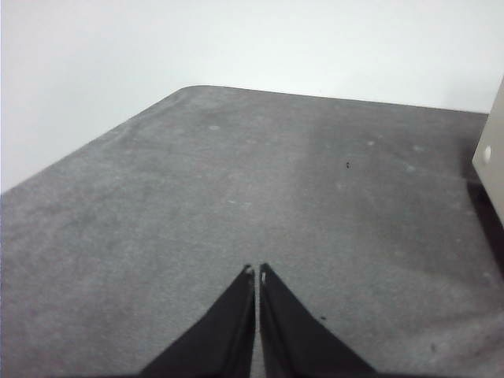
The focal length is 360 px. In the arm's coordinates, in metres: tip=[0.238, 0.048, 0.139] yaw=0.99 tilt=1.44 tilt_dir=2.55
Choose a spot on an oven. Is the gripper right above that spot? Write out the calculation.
Oven: at (492, 157)
Spot straight below the gripper: below the picture
Error right in the picture ≈ 0.231 m
Error up in the picture ≈ 0.231 m
Picture right, in the arm's axes = (cos(yaw), sin(yaw)) = (cos(0.99), sin(0.99)) = (0.549, 0.836)
Picture up, in the arm's axes = (-sin(yaw), cos(yaw)) = (-0.836, 0.549)
Move = error right × picture right + error up × picture up = 0.231 × (0.549, 0.836) + 0.231 × (-0.836, 0.549) = (-0.066, 0.320) m
Goal = tip + move = (0.238, 0.048) + (-0.066, 0.320) = (0.172, 0.368) m
Distance to move = √((-0.066)² + 0.320²) = 0.327 m
Lined up (within 0.02 m)? 0.327 ≥ 0.02, so no
